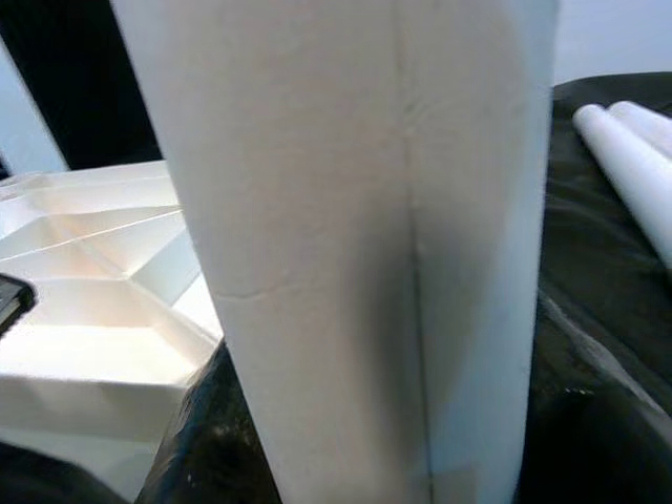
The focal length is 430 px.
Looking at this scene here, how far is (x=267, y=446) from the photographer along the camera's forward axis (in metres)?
0.059

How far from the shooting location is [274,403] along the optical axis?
5.7 cm

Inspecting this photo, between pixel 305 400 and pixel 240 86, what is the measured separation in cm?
4.1

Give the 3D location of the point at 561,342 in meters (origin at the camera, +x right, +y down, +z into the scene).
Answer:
(0.033, 0.014, 0.062)

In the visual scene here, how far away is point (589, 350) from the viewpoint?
61 mm

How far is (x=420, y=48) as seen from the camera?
1.97 inches

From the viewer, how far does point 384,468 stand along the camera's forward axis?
57 mm

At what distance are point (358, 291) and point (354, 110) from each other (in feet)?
0.076

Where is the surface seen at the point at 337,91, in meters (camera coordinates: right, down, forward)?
(0.000, -0.019, 0.053)

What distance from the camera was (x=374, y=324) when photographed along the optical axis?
0.057 metres

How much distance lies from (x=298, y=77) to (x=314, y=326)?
1.24 inches

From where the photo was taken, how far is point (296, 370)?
5.6 centimetres

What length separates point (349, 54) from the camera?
51mm

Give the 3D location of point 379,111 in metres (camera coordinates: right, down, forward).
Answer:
(0.005, -0.017, 0.053)

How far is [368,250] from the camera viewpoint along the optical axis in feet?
0.187
